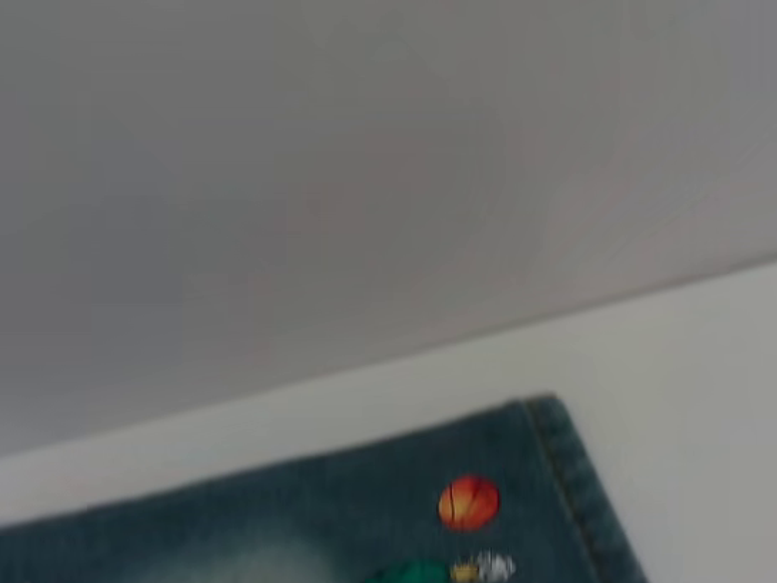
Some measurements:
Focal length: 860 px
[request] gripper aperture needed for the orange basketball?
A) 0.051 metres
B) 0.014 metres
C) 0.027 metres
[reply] C
